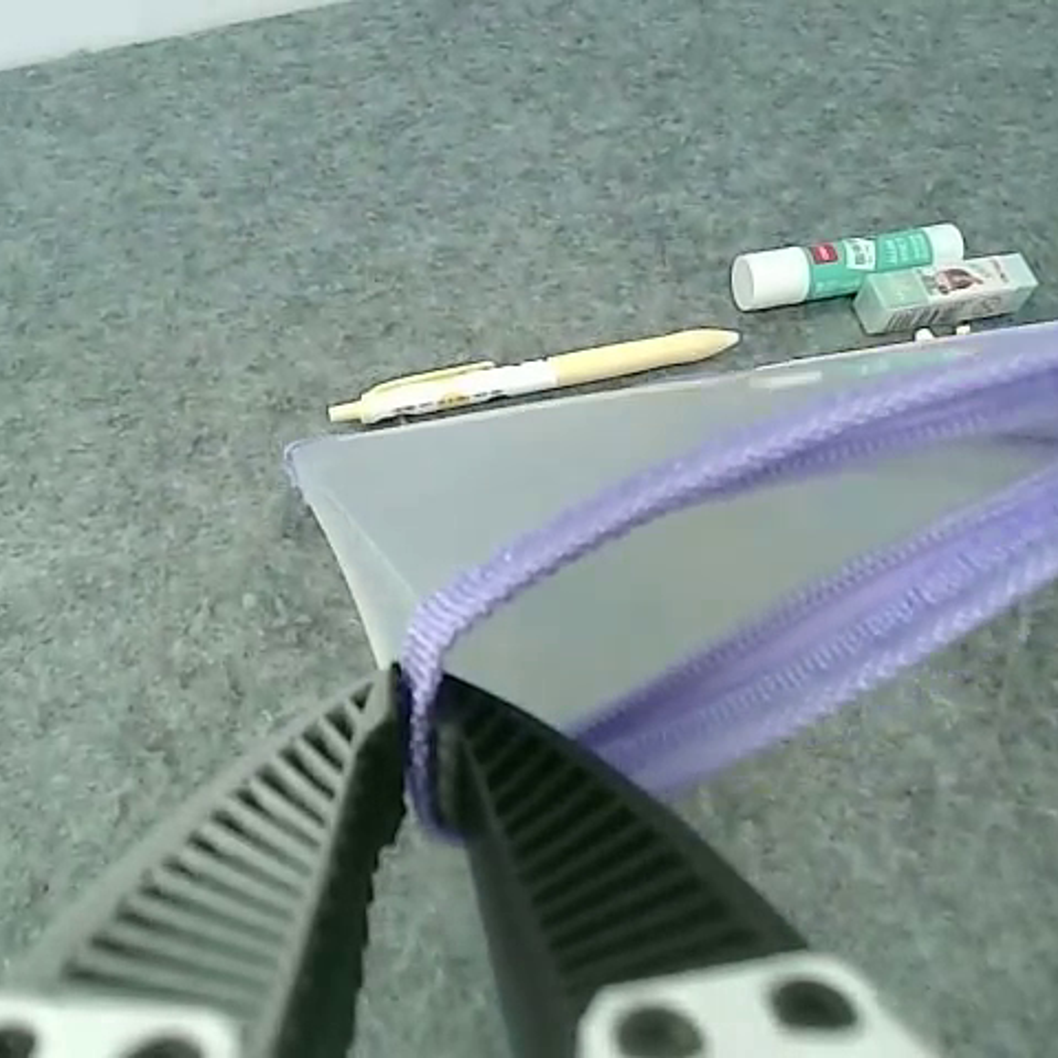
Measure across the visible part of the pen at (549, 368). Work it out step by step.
Actual size ~ 14.5 cm
Endpoints: (330, 410), (737, 333)
Size in pixels = sqrt((737 - 330)**2 + (410 - 333)**2) = 414 px
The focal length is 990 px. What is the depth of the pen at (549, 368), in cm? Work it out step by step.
Depth = focal length * actual size / size in pixels = 990 * 14.5 / 414 = 34.7 cm
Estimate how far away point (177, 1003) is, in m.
0.08
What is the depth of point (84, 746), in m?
0.28
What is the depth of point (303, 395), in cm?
34.3
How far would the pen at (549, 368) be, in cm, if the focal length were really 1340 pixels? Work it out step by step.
Depth = focal length * actual size / size in pixels = 1340 * 14.5 / 414 = 46.9 cm
